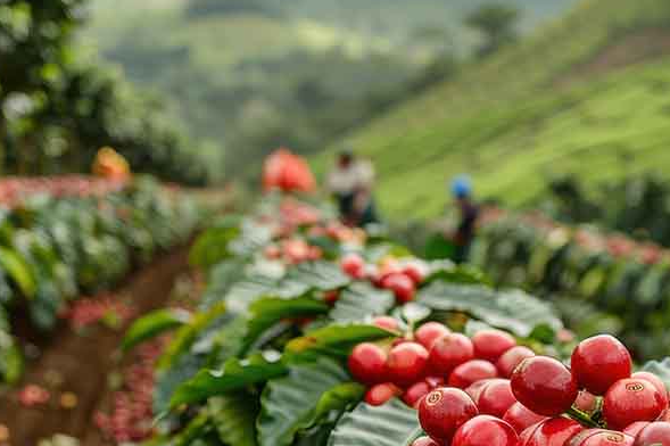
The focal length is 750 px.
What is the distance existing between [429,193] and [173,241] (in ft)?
90.4

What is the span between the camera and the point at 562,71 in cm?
7154

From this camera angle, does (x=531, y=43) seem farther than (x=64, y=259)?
Yes

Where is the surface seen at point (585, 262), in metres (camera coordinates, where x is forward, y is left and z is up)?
(8.16, -2.64, -0.43)

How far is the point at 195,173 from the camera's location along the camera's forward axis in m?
50.2

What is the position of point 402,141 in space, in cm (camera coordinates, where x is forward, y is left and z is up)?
(6302, -539, 655)

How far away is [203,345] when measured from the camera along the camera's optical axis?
2.20 meters

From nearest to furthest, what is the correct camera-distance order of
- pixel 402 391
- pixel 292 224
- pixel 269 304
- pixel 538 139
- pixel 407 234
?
pixel 402 391
pixel 269 304
pixel 292 224
pixel 407 234
pixel 538 139

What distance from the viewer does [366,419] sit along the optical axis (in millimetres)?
1252

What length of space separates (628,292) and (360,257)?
5.53 m

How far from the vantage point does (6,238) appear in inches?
212

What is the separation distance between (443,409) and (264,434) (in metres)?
0.54

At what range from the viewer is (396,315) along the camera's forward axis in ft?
6.27

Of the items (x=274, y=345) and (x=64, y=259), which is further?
(x=64, y=259)

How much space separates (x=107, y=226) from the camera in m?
9.71

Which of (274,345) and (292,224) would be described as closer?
(274,345)

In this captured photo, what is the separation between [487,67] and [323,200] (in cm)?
7124

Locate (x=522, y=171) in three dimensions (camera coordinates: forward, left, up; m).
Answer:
(38.02, -9.15, 2.46)

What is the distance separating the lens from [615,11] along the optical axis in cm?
7661

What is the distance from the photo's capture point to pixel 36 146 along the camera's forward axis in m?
21.0

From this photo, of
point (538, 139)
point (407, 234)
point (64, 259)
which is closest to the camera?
point (64, 259)

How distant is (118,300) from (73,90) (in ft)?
37.1

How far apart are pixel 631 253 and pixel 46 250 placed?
566 centimetres
